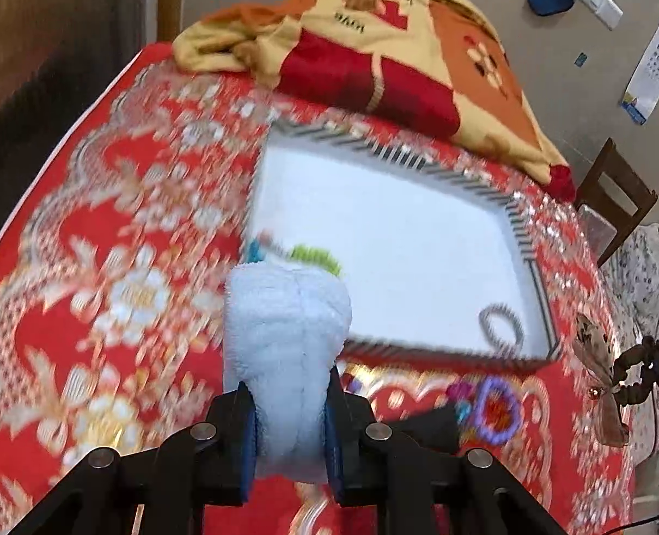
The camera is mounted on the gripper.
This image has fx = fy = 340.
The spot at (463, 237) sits thirty-seven centimetres from the camera.
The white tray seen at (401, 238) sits thirty-four centimetres from the camera.
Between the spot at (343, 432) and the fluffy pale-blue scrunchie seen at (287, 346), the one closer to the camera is the spot at (343, 432).
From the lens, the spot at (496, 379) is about twenty-eight centimetres away.
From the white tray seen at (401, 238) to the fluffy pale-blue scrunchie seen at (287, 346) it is twenty-five centimetres.
